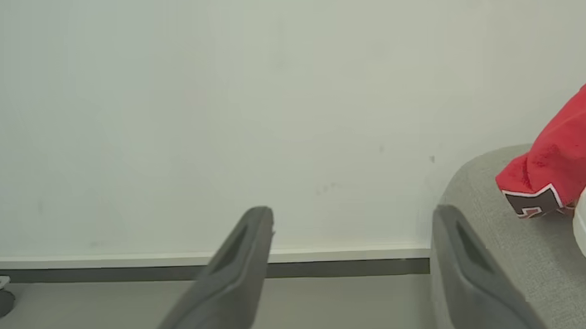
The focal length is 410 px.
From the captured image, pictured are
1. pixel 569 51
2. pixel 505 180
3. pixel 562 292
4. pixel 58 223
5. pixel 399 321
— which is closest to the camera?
pixel 562 292

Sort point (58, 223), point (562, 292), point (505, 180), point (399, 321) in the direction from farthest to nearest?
1. point (58, 223)
2. point (399, 321)
3. point (505, 180)
4. point (562, 292)

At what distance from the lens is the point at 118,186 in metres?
0.81

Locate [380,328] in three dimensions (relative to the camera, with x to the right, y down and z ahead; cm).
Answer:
(14.9, 28.7, 66.5)

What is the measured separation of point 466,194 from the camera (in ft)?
1.48

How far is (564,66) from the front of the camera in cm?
56.0

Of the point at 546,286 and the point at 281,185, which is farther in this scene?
the point at 281,185

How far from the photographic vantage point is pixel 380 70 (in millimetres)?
625

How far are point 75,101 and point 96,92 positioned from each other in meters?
0.05

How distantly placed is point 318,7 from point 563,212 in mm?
443

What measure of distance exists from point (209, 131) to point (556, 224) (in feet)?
1.84

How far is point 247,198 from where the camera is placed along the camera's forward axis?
0.76 meters

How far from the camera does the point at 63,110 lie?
2.516 feet

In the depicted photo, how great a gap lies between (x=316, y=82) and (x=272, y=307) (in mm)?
422

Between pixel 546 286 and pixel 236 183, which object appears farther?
pixel 236 183

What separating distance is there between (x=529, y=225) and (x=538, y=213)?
4.3 cm

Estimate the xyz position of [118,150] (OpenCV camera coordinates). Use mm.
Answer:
(-303, -22, 777)

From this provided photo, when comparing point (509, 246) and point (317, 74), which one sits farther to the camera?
point (317, 74)

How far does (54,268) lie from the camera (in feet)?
2.97

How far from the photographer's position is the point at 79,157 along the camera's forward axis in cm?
80.0

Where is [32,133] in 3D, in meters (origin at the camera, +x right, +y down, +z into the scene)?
(-0.456, -0.051, 0.797)

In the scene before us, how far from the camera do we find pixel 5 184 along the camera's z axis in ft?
2.82

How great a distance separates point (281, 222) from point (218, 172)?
0.14 m
